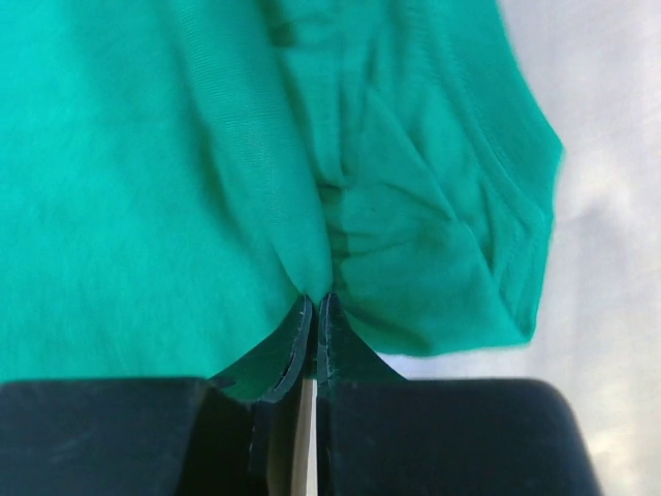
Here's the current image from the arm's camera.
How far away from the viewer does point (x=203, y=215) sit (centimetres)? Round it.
Roughly 16 centimetres.
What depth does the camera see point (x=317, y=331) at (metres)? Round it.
Around 0.11 metres.
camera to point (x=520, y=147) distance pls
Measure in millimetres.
146 millimetres.
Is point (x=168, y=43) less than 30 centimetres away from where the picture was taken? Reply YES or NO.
YES
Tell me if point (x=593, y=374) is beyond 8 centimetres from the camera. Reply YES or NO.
YES
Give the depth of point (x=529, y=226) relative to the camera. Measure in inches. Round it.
That's 6 inches.
